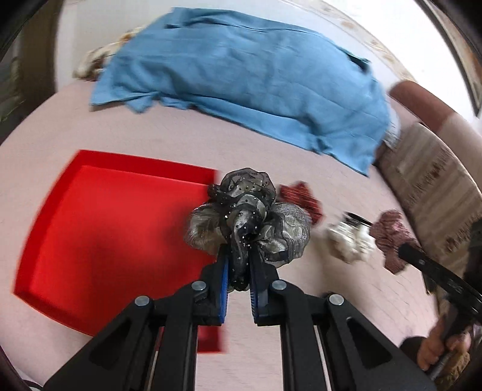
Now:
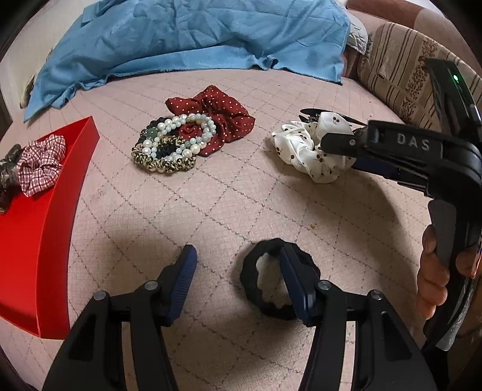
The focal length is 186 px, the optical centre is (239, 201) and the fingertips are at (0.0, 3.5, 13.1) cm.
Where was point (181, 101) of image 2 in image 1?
[290, 192]
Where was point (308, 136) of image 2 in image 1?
[355, 238]
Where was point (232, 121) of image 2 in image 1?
[313, 217]
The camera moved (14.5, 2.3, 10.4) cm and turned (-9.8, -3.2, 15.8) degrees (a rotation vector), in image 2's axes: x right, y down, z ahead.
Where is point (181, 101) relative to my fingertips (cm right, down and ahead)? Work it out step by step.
Same point in image 1: (290, 192)
Lens distortion: too large to triangulate
Depth by eye ≈ 17.0 cm
Right of the camera ≈ -6.2 cm
Down from the camera ≈ -10.8 cm
From the fingertips = (right, down, depth) - fingertips = (-6.2, -10.8, 17.0) - (0.0, 3.5, 13.1) = (-6.2, -14.3, 3.9) cm
Would closing now pinch that exact spot? no
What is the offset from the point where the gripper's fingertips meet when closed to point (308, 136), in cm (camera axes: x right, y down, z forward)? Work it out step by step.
Same point in image 1: (355, 238)
Lens distortion: too large to triangulate
Depth by eye ≈ 16.5 cm
Right of the camera ≈ 6.8 cm
Down from the camera ≈ -6.4 cm
From the fingertips = (right, down, depth) - fingertips = (6.8, -6.4, 16.5) - (0.0, 3.5, 13.1) = (6.8, -9.9, 3.4) cm
Would closing now pinch that exact spot? no
